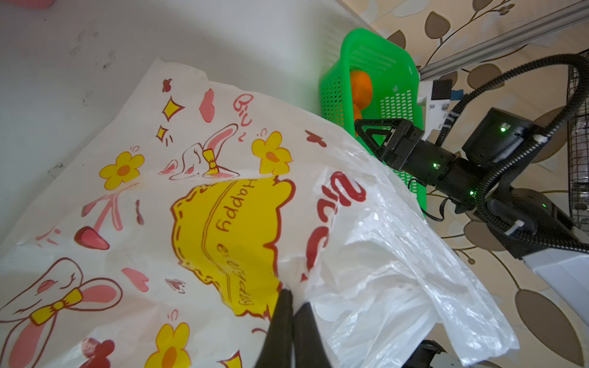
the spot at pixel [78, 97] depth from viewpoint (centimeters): 21.1
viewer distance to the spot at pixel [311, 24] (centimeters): 40.6
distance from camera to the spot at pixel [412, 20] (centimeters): 52.4
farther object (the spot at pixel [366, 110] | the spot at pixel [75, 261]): spot at pixel [366, 110]
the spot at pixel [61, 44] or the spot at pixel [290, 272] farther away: spot at pixel [61, 44]
